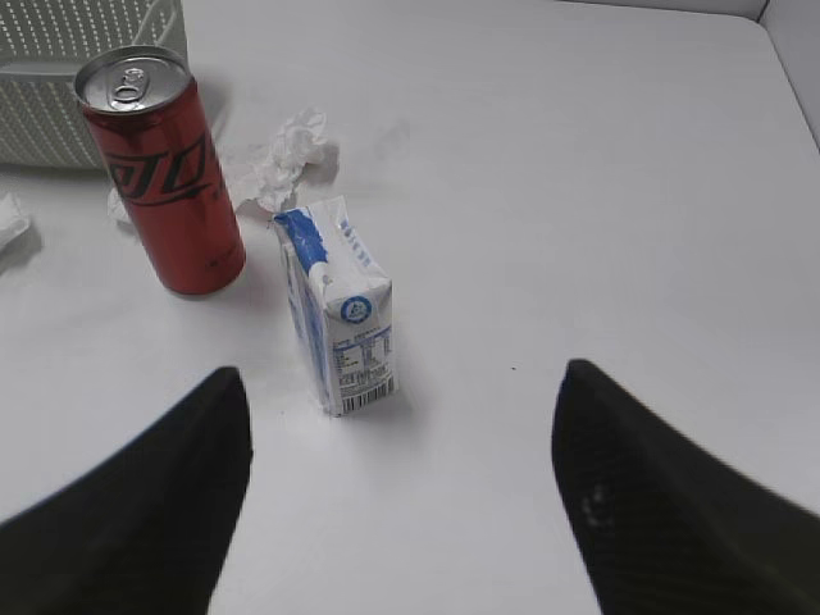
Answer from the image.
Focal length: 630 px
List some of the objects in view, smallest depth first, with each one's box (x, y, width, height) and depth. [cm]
- white blue milk carton: [274, 197, 123, 218]; 27.3 cm
- red soda can: [74, 46, 172, 249]; 29.3 cm
- crumpled white tissue: [0, 193, 31, 58]; 41.1 cm
- crumpled white tissue: [108, 108, 219, 116]; 45.1 cm
- gray plastic basket: [0, 0, 187, 168]; 54.1 cm

